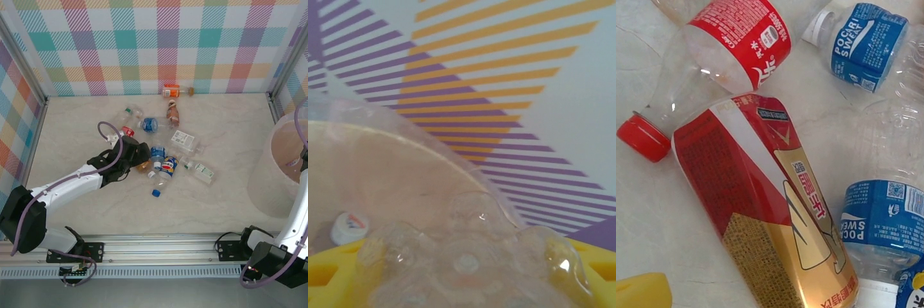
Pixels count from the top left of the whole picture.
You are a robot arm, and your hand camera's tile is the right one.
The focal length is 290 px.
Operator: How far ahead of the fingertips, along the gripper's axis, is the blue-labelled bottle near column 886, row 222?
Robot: 9.3 cm
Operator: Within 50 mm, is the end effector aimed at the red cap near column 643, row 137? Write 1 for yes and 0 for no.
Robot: 0
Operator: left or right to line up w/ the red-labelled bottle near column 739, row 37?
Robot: left
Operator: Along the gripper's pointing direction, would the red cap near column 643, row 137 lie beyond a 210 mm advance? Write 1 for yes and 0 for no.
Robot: 0
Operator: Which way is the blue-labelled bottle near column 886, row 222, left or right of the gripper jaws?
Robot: right
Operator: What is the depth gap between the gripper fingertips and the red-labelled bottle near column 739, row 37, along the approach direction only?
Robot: 13.3 cm
